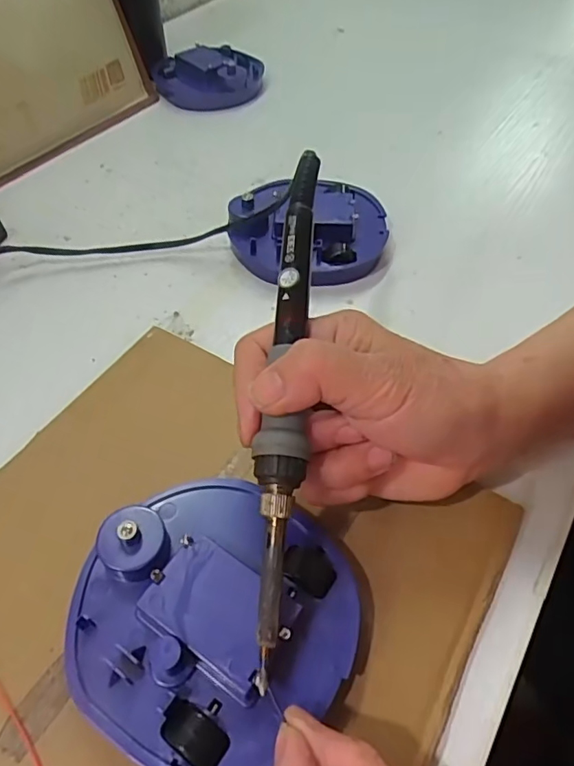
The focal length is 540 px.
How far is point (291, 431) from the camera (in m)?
0.205
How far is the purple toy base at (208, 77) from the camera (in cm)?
54.1
